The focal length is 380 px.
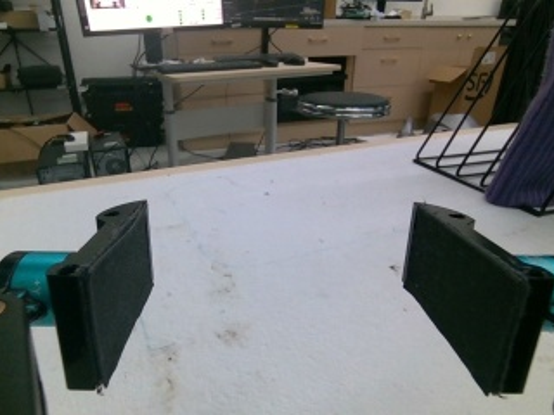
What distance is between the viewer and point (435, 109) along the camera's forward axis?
3086 millimetres

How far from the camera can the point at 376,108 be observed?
1269 millimetres

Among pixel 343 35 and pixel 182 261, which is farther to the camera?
pixel 343 35

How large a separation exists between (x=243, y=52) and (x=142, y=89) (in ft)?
2.41

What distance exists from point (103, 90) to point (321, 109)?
1901 mm

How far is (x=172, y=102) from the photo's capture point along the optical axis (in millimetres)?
1739

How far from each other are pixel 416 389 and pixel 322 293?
0.253 feet

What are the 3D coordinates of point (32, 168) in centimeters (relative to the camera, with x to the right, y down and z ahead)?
(-151.6, -24.2, 218.8)

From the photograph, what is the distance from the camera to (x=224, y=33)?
2.45 metres

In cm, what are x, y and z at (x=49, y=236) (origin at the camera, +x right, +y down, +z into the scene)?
(-18.8, 2.4, 29.4)

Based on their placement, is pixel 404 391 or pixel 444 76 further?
pixel 444 76

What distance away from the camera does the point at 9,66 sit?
2551mm

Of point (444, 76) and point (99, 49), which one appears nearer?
point (99, 49)

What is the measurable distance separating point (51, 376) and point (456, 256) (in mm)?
189

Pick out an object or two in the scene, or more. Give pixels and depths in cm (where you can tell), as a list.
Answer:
- bare stained foam sheet [265, 260]: 27.3 cm
- wire stand [471, 168]
- stool [343, 104]: 125.8 cm
- monitor [154, 12]

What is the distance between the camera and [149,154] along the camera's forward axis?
2.57m

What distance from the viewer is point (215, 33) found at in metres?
2.43

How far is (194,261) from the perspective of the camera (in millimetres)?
268
